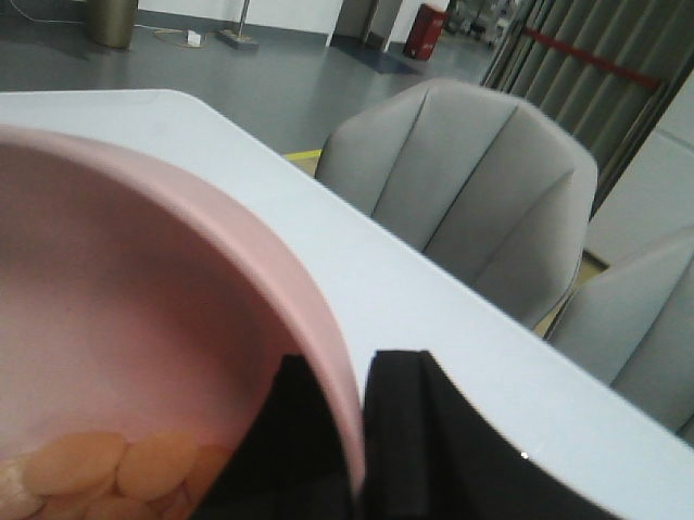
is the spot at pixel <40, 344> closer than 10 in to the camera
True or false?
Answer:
true
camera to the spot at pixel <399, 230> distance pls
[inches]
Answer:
40.2 in
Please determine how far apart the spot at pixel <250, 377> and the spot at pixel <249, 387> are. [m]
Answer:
0.003 m
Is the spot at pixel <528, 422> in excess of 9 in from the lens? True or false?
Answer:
true
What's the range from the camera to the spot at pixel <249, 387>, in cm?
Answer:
14.6 cm
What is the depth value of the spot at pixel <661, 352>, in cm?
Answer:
83.5 cm
